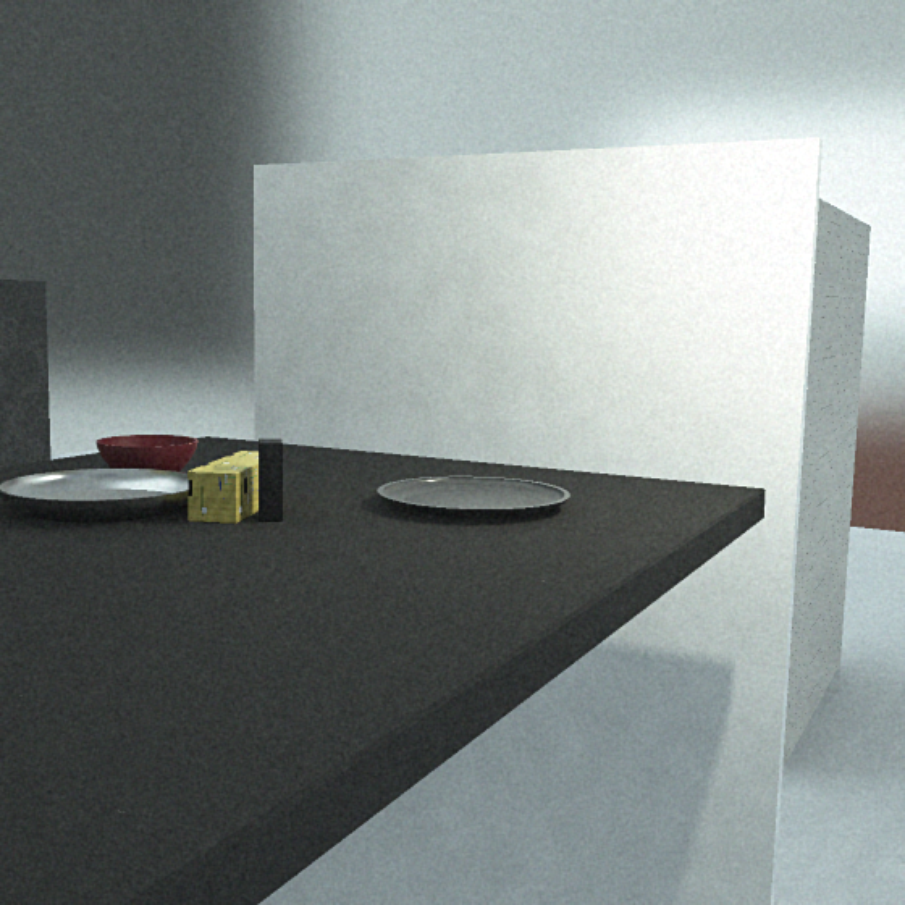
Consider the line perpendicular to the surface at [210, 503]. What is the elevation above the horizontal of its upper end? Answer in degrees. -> 0
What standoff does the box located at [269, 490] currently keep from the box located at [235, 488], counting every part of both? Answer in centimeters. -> 0.5
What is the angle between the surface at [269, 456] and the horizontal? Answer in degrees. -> 90
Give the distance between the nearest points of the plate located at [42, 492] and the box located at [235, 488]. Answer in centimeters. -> 0.5
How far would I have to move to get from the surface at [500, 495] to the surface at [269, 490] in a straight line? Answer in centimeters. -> 21.4
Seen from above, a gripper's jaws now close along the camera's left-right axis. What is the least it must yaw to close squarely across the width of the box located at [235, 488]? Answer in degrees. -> 8
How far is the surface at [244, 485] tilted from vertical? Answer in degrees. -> 0
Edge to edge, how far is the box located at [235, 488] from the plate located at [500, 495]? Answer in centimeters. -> 8.2
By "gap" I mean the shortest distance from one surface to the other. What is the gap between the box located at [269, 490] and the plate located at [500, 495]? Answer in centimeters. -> 8.0
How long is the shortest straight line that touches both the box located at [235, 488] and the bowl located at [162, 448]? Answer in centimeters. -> 7.1
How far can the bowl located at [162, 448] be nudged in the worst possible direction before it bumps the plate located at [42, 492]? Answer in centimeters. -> 1.8
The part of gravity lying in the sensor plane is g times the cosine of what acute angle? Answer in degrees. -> 8
